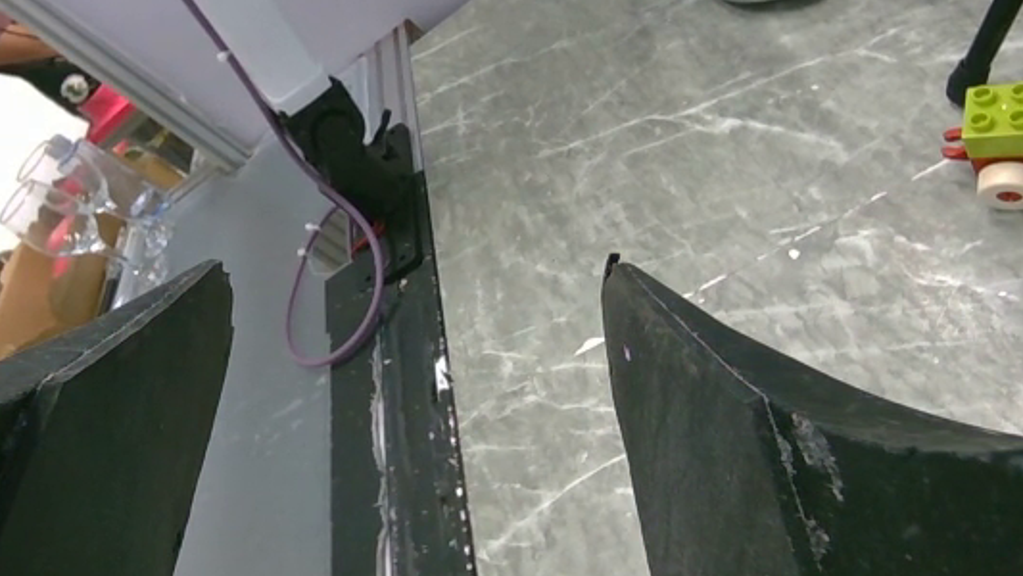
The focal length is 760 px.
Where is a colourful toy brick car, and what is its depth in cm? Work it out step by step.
Position in the image: (997, 135)
Edges: (992, 87), (992, 206)
Size in the image = 206 − 87 = 119 px
Actual size ≈ 6.1 cm
Distance = focal length × actual size / size in the image = 760 × 6.1 / 119 = 39.0 cm
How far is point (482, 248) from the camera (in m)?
0.627
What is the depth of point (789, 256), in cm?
44.8
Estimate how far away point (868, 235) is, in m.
0.424
